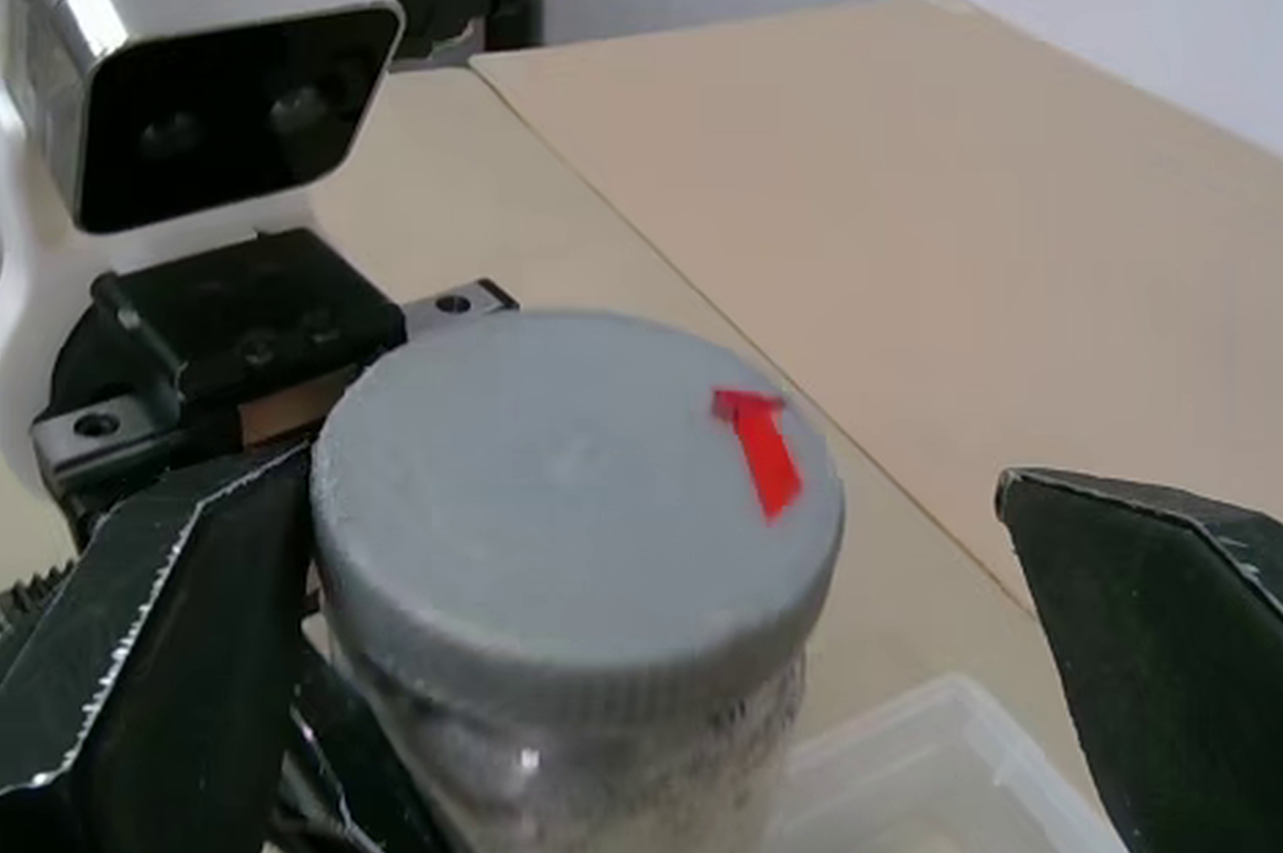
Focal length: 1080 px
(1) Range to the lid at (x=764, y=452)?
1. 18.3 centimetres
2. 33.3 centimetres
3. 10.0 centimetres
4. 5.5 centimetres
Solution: 3.
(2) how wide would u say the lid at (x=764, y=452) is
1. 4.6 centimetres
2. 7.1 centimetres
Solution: 1.
